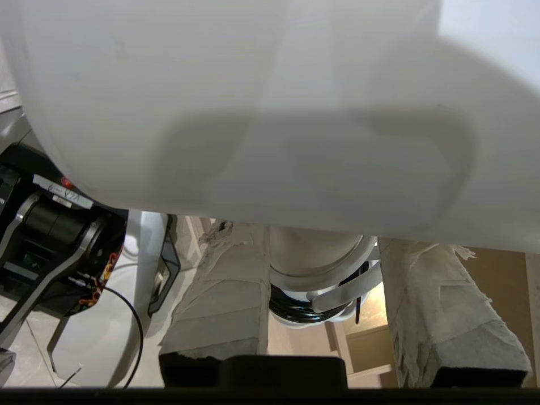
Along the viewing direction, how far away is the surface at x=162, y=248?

879 millimetres

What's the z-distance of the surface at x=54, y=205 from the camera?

867 millimetres

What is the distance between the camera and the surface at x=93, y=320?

861 millimetres

